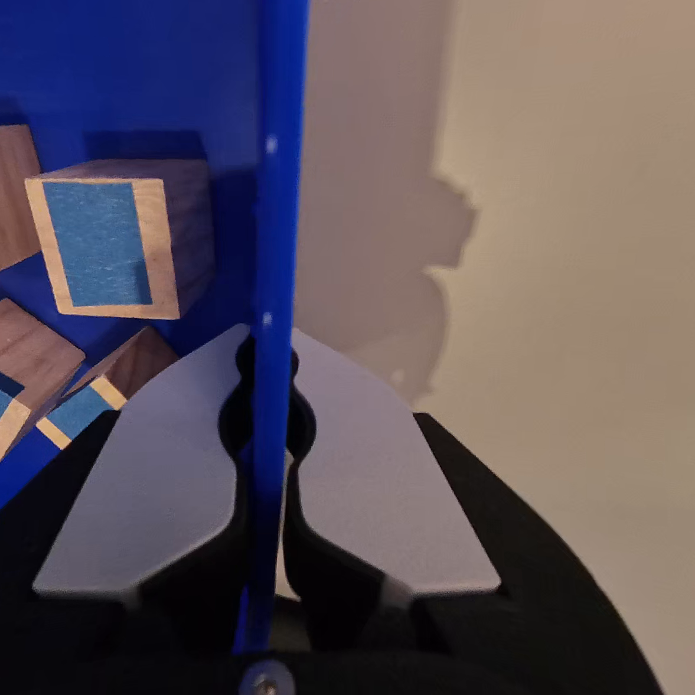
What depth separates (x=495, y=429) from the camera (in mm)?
196

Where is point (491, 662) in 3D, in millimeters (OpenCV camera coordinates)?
(16, 38, 59)

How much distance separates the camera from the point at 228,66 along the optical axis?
0.13m

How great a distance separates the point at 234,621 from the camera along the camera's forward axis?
133mm

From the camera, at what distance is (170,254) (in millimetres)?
121

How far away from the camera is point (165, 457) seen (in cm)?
8.1

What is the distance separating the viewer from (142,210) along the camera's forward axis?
0.12m

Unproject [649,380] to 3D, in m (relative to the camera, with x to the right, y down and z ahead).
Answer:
(0.101, 0.012, 0.184)

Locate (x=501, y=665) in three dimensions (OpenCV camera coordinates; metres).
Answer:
(0.017, 0.038, 0.059)

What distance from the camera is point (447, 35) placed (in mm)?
135

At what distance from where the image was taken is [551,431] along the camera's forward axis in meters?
0.20

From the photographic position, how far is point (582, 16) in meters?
0.13
